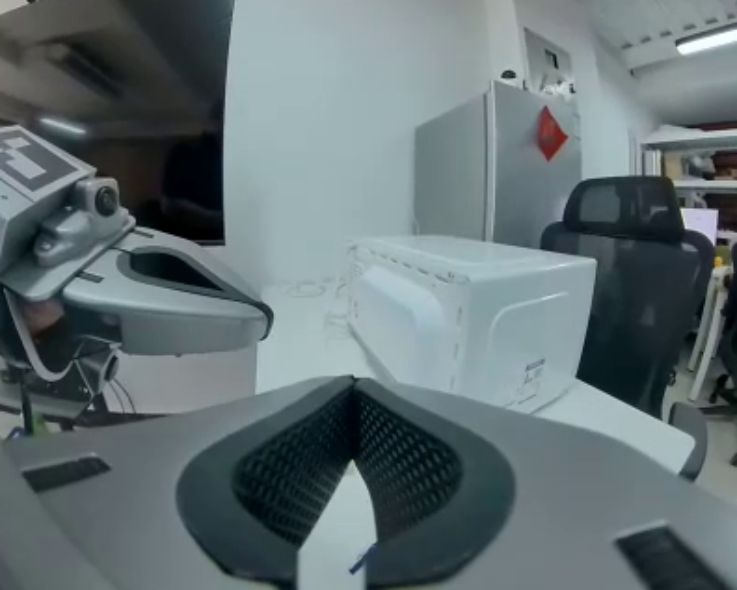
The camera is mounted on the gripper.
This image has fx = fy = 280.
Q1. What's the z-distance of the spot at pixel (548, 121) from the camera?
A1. Approximately 77.8 cm

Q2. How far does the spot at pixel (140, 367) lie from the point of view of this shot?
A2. Approximately 113.3 cm

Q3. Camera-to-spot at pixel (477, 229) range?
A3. Approximately 90.3 cm

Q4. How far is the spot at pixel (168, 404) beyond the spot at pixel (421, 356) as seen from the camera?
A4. Approximately 83.7 cm

